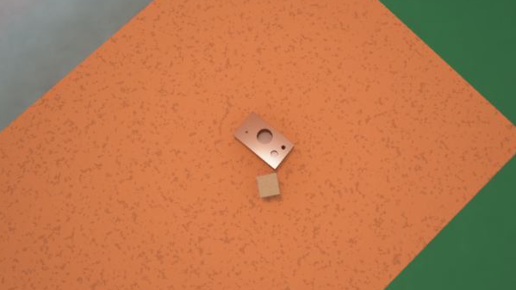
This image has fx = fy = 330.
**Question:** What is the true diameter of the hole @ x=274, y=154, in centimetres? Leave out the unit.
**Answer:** 1.4

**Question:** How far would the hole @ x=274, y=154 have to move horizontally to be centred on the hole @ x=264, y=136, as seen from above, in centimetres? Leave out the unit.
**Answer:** 3.6

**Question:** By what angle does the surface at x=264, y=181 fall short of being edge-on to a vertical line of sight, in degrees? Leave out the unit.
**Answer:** 90

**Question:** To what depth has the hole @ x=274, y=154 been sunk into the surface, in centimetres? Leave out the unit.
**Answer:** 1.5

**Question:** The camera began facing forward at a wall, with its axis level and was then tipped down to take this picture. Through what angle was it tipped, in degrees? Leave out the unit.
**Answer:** 80

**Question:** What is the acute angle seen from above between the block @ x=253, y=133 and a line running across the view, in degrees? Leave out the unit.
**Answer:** 40

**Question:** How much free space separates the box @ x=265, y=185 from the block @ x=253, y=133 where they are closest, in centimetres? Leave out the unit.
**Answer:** 1.0

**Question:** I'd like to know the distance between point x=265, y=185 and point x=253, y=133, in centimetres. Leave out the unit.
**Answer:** 10.6

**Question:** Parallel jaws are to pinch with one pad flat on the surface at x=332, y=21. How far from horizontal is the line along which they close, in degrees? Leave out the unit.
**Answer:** 90

